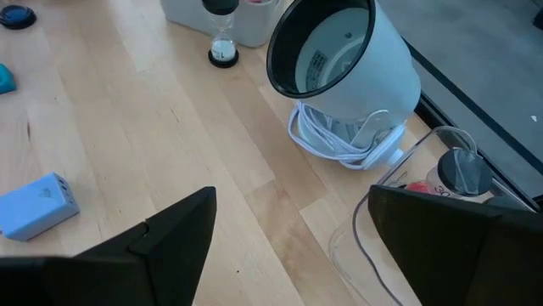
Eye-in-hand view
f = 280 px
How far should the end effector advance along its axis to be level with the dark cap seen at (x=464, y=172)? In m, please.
0.132 metres
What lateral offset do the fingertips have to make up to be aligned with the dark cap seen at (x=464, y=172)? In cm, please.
right 16.6 centimetres
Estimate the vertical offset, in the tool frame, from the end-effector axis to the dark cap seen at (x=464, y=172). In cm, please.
down 5.0 centimetres
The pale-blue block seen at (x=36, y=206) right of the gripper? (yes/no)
no
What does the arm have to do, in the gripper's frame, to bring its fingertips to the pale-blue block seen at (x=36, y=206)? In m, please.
left 0.241 metres, then down 0.090 metres, then forward 0.139 metres
